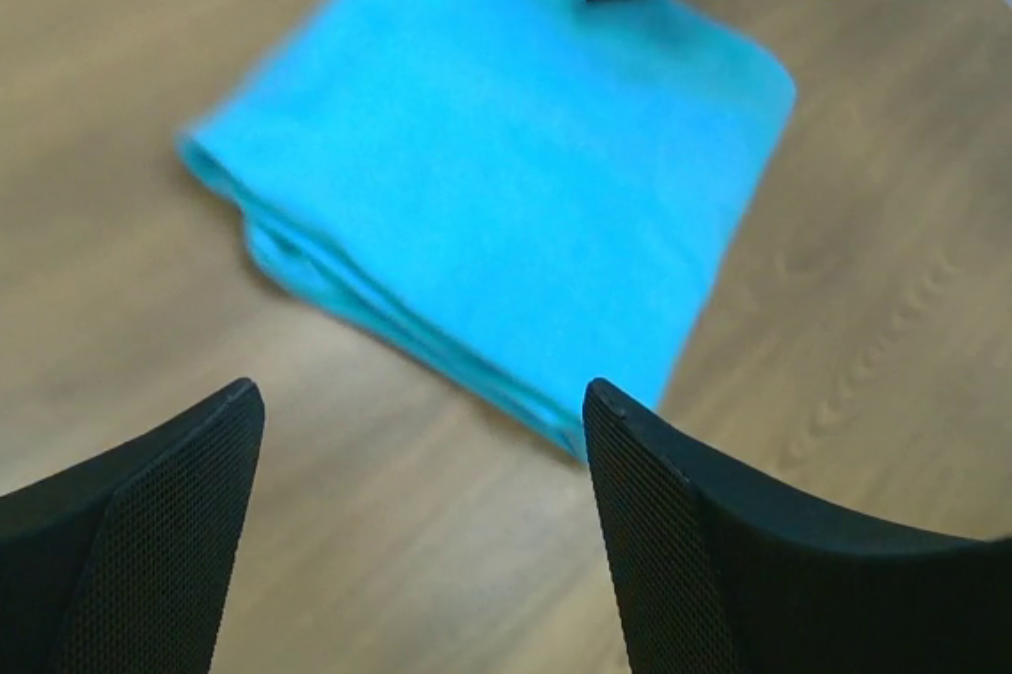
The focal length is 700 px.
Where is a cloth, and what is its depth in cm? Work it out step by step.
Location: (501, 171)
Edge pixels: (319, 9), (701, 306)
Size in pixels = √((701 - 319)² + (306 - 9)²) = 484 px
Actual size ≈ 21.2 cm
Depth = focal length × actual size / size in pixels = 700 × 21.2 / 484 = 30.7 cm
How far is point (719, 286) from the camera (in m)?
0.354
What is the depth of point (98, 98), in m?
0.265
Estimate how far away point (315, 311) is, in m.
0.274
